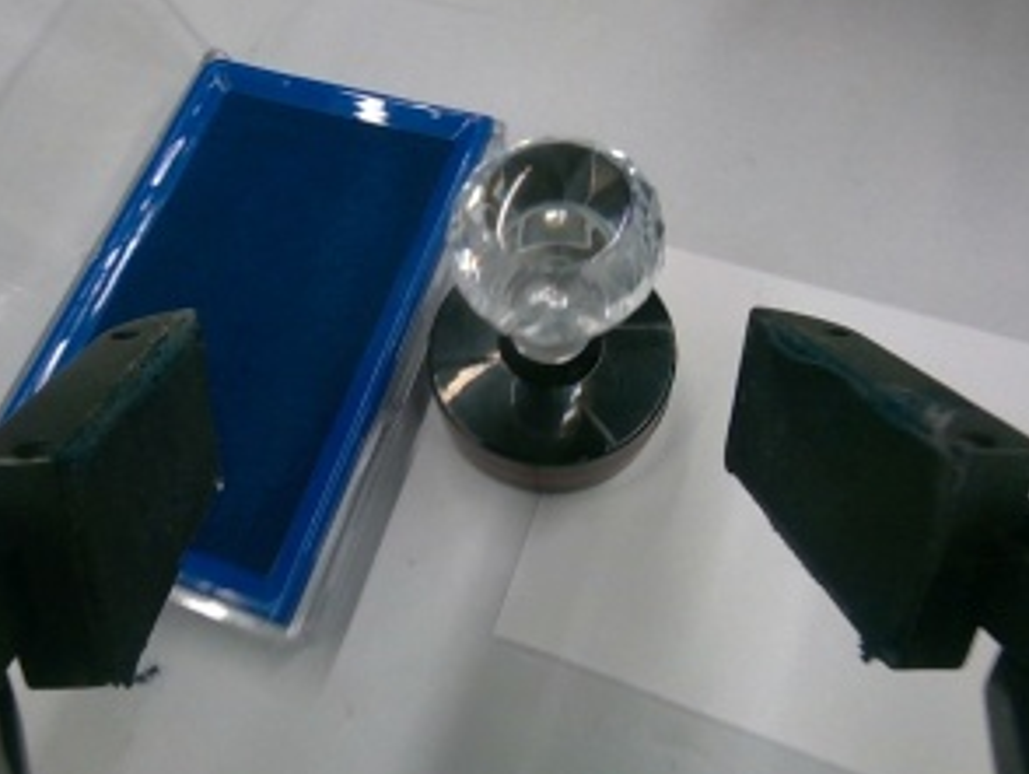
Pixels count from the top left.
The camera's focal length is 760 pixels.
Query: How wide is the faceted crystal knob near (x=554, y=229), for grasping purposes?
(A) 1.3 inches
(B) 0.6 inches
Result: (A) 1.3 inches
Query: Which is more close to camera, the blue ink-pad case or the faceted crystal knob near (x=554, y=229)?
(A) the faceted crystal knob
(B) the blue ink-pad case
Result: (A) the faceted crystal knob
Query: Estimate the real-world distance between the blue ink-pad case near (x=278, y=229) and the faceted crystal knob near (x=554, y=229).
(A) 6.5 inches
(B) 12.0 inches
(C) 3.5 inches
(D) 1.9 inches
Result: (C) 3.5 inches
